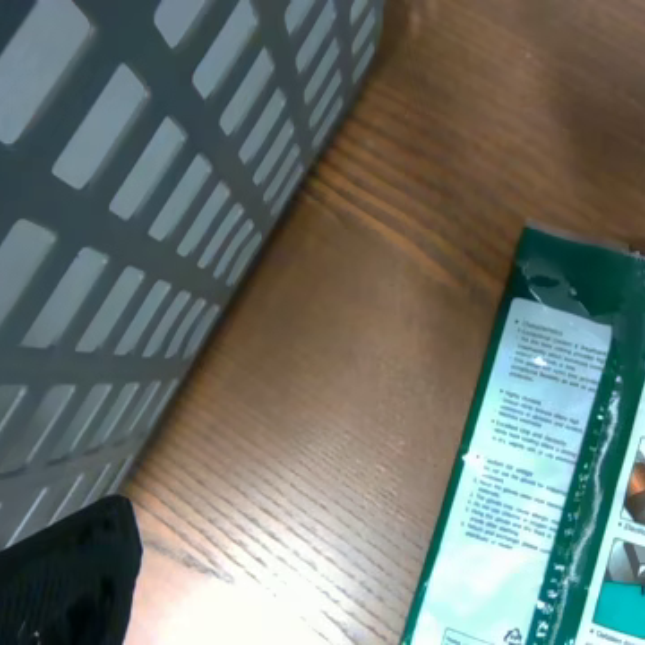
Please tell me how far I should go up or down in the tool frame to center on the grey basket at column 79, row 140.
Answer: Shift 5.5 centimetres up.
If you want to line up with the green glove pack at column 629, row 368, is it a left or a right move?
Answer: Looks like right.
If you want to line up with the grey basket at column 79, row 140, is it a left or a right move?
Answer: Looks like left.
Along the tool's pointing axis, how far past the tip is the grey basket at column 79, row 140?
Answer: About 4.6 centimetres along the axis.
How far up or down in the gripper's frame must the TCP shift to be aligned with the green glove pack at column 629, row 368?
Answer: It's 7.1 centimetres down.
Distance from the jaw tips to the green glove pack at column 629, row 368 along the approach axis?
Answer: Still 17.1 centimetres.
